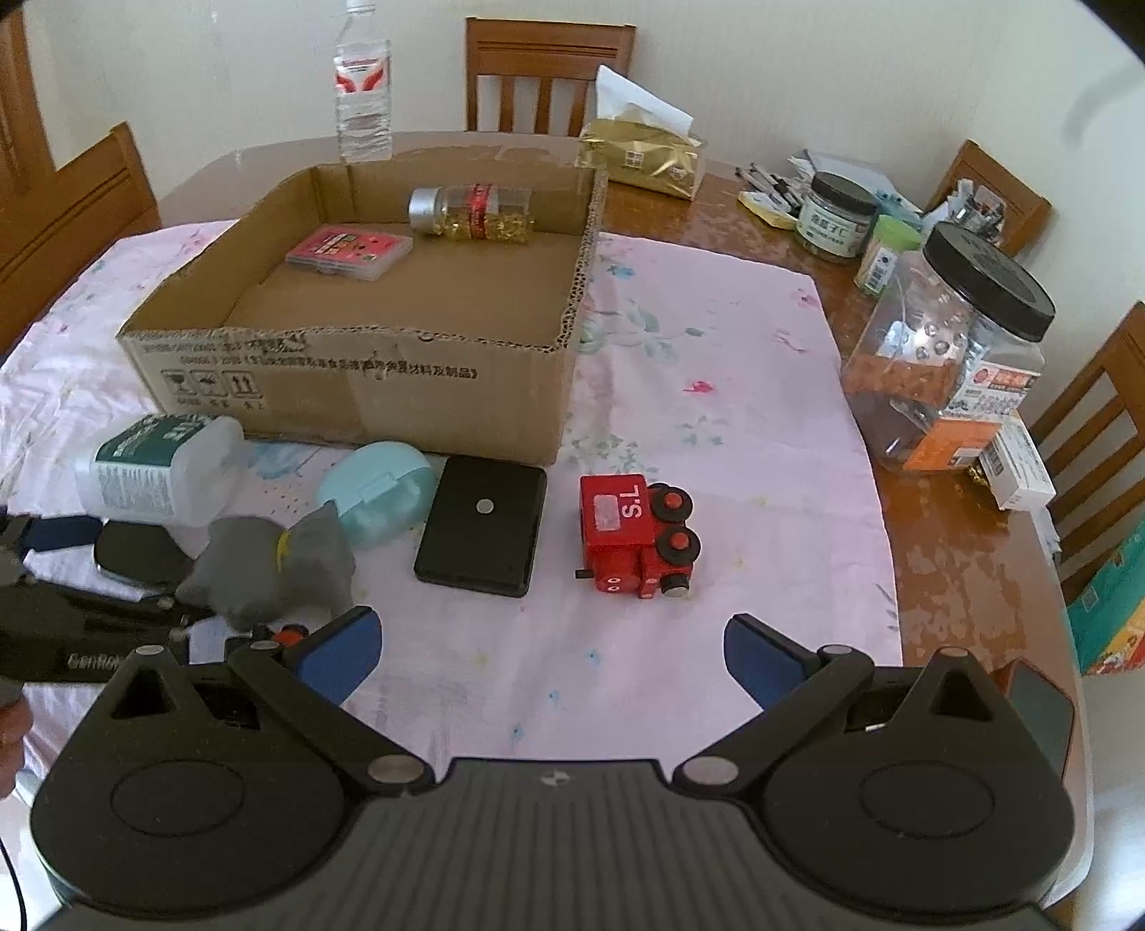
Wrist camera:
Q: narrower than 7 cm, the red toy truck?
a. Yes b. No
A: a
Q: Compute the depth of the red toy truck in camera coordinates.
a. 70.1 cm b. 21.8 cm c. 39.1 cm d. 12.2 cm
A: b
